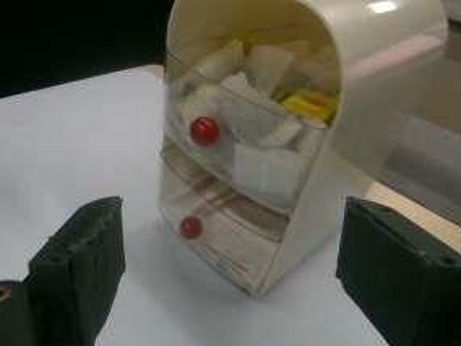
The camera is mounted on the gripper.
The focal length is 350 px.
- 3 cm wide hole, the small red knob near [203, 125] pass or not
= Yep
